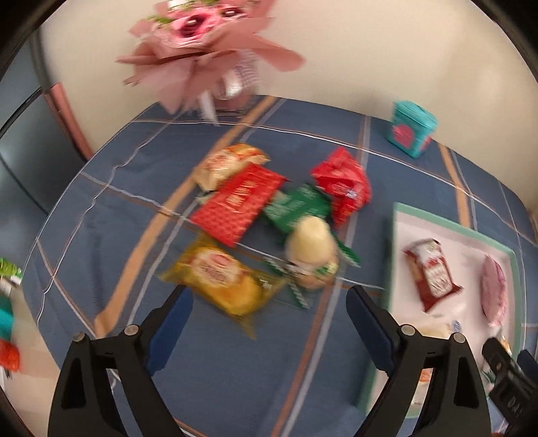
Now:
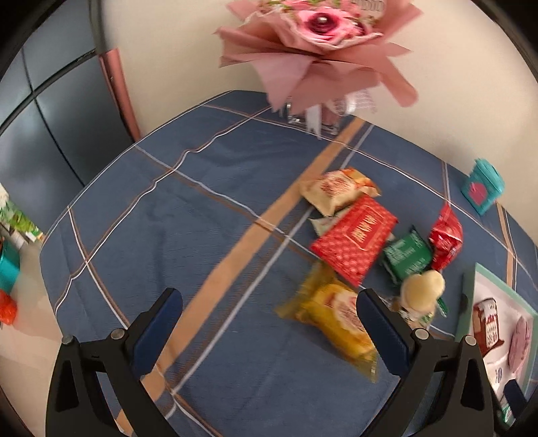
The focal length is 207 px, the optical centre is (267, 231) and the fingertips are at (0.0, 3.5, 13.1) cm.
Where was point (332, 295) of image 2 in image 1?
[193, 255]
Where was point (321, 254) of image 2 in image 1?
[200, 224]
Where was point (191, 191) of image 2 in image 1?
[116, 199]
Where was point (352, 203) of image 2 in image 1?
[237, 174]
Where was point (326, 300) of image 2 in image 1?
[188, 260]
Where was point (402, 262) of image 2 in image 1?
[286, 216]
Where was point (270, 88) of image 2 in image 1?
[162, 96]
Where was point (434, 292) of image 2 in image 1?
[317, 238]
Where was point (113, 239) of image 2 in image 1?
[68, 252]
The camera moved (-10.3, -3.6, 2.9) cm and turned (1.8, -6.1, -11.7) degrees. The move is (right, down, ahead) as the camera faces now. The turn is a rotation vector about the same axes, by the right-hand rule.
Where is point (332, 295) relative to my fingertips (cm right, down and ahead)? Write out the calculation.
Match in image 1: (193, 255)
Lens distortion: too large to triangulate
Depth by eye ≈ 15.6 cm
Right of the camera ≈ 5.2 cm
Down from the camera ≈ 5.2 cm
From the fingertips = (right, down, depth) - fingertips = (5.2, 5.2, 15.6) - (0.0, 3.5, 13.1) = (5.2, 1.7, 2.5) cm
If I closed now, would that point be between the fingertips? no
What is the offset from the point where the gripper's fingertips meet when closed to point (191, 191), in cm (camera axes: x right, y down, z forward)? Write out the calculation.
Match in image 1: (116, 199)
Lens distortion: too large to triangulate
Depth by eye ≈ 28.8 cm
Right of the camera ≈ -11.3 cm
Down from the camera ≈ -5.9 cm
From the fingertips = (right, down, depth) - fingertips = (-11.3, -5.9, 28.8) - (0.0, 3.5, 13.1) = (-11.3, -9.4, 15.7) cm
If I closed now, would that point be between the fingertips? no
